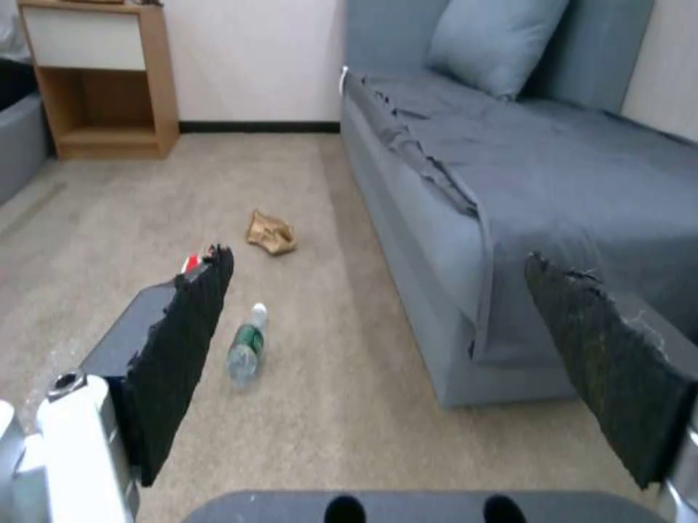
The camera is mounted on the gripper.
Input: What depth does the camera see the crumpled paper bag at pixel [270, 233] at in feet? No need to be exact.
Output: Approx. 3 feet.
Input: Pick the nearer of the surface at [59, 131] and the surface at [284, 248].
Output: The surface at [284, 248].
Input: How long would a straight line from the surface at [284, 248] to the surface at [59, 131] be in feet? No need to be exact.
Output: Approx. 4 feet.
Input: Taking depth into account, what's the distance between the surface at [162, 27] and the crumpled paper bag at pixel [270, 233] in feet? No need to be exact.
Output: Approx. 3 feet.
